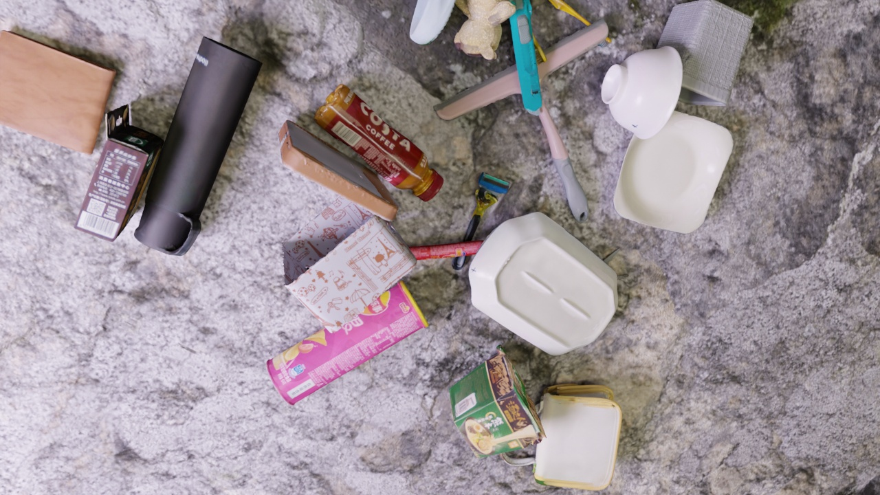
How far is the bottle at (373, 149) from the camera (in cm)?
78.0
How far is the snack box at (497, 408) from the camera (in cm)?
91.0
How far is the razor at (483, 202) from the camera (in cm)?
86.0
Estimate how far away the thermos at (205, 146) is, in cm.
71.9
